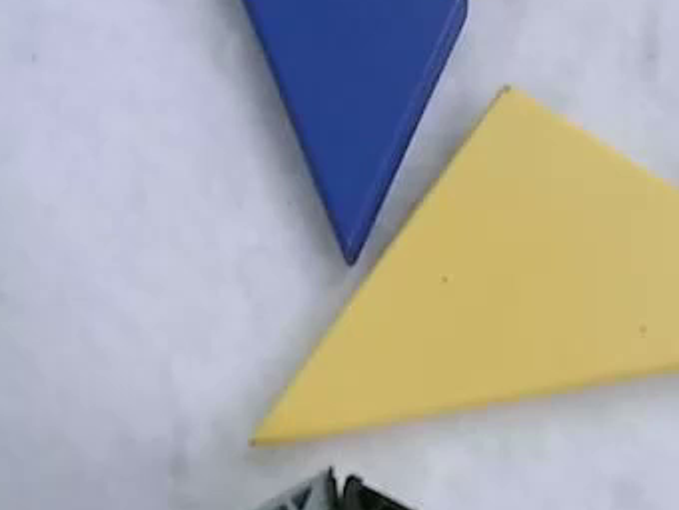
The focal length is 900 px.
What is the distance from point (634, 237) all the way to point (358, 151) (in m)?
0.043

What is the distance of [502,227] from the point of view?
0.134 metres

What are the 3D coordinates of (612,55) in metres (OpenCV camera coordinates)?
(0.044, -0.032, 0.145)

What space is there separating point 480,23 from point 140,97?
0.057 metres

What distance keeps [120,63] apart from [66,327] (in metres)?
0.045

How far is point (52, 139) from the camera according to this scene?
0.506 ft

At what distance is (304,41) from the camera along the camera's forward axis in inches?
5.62

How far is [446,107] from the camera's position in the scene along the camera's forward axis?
14.7 cm

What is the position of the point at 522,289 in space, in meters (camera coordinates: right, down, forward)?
(0.027, 0.005, 0.132)

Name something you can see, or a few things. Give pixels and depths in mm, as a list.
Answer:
- yellow triangle (562, 279): 131 mm
- dark blue triangle (342, 43): 142 mm

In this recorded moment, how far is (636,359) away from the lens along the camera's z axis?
127 millimetres

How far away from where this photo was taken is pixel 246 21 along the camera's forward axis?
0.507 ft

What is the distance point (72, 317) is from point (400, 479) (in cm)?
5.8

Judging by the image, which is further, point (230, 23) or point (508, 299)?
point (230, 23)

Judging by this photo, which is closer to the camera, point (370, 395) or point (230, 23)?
point (370, 395)

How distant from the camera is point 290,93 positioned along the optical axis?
14.1cm

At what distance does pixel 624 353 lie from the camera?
0.128 m
